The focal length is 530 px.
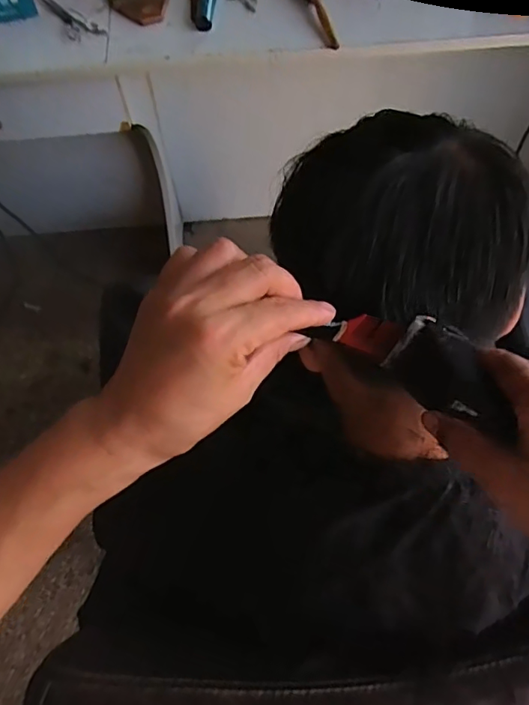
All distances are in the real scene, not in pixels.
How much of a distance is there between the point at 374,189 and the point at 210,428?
0.545ft

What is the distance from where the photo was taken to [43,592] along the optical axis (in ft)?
3.965

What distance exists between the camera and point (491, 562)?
368 mm

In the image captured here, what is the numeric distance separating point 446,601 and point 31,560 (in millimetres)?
278

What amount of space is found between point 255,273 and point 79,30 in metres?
0.958

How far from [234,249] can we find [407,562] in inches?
10.23

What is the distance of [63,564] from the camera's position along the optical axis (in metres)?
1.238

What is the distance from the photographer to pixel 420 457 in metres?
0.379

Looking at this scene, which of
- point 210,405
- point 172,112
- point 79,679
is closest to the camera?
point 210,405

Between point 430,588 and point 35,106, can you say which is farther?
point 35,106

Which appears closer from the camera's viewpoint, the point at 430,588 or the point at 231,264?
the point at 231,264

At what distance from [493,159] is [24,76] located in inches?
36.40

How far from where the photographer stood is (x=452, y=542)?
369 millimetres

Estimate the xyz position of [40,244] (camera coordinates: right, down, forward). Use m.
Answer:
(-0.613, -0.293, 1.481)

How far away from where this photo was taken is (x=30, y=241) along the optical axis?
1.458 metres

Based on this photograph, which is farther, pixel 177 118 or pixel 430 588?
pixel 177 118

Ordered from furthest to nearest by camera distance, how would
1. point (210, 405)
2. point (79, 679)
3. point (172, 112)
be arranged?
point (172, 112), point (79, 679), point (210, 405)

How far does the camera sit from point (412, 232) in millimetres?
303

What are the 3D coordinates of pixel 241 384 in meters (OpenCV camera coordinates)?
(-0.011, 0.017, 0.267)

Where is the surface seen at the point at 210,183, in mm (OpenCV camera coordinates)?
(-158, -499, 1602)

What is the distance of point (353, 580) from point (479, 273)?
0.238 m

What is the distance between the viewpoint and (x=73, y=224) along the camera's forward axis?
1.495 m

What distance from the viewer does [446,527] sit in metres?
0.371
